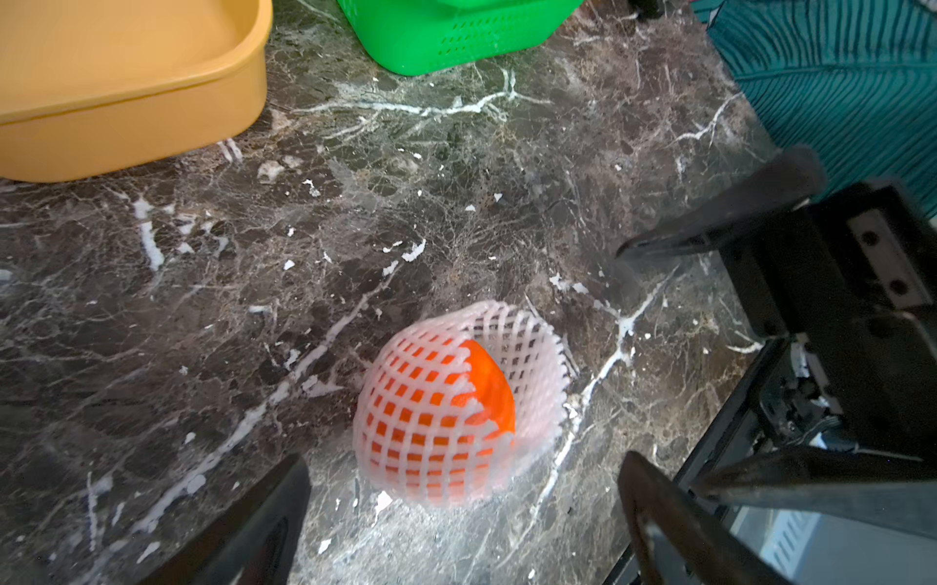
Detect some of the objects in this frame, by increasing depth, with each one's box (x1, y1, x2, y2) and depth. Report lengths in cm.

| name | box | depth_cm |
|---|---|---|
| orange fruit in white foam net | [354, 302, 567, 505] | 13.3 |
| green plastic basket | [338, 0, 582, 76] | 21.7 |

